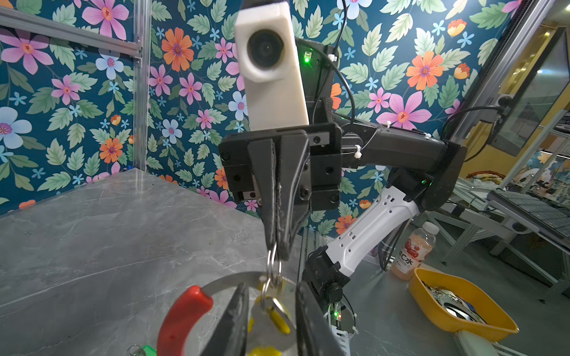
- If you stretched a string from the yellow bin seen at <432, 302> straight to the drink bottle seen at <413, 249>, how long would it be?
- 13.9 centimetres
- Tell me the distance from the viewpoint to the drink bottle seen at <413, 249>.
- 63.2 centimetres
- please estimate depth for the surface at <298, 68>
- 13.6 centimetres
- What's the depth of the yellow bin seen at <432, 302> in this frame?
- 54.1 centimetres
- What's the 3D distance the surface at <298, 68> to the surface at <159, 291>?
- 48.4 centimetres
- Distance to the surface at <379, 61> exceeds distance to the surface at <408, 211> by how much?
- 17.6 centimetres
